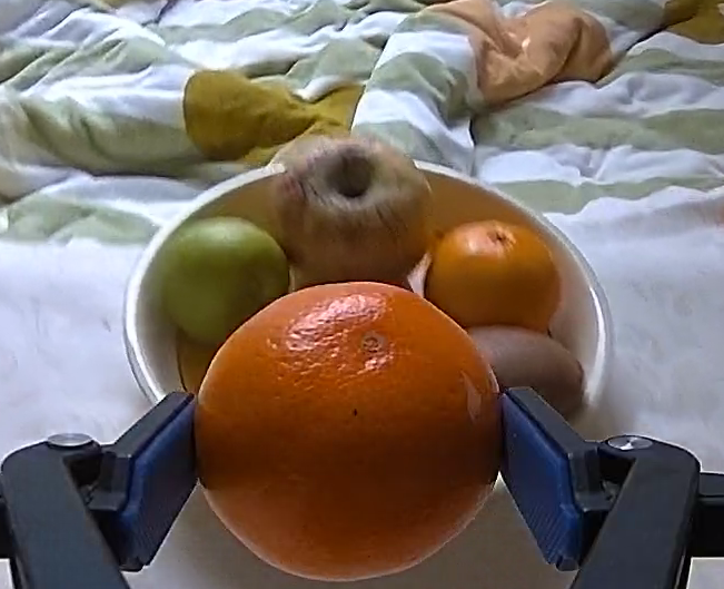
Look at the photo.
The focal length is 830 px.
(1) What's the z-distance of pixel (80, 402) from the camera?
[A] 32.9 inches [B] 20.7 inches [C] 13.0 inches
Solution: C
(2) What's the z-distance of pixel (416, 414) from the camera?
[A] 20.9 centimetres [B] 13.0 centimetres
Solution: B
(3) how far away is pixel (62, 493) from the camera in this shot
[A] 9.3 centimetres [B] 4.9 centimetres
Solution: A
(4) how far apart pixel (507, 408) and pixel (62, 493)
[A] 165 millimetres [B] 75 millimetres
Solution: B
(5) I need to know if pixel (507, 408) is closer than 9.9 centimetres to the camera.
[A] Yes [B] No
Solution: B
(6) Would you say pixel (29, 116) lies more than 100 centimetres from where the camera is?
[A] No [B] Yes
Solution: A
